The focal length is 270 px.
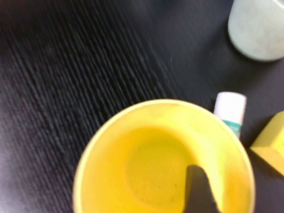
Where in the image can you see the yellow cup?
(151, 169)

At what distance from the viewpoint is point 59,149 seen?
205 mm

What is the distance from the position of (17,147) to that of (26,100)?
37mm

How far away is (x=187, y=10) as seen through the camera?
230mm

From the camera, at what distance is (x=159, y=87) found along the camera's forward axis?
216 mm

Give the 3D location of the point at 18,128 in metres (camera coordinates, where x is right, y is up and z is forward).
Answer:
(-0.093, -0.015, 0.210)

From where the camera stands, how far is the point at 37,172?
20.4 centimetres

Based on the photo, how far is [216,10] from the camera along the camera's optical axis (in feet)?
0.76

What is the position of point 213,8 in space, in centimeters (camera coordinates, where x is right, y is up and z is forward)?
(6.4, 8.7, 23.0)

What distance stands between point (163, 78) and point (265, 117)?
8.6 centimetres

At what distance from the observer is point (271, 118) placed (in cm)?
21.5

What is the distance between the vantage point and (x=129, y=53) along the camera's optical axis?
0.22 metres

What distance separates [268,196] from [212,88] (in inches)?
3.67

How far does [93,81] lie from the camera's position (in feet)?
0.71

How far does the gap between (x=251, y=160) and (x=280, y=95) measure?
5.7cm
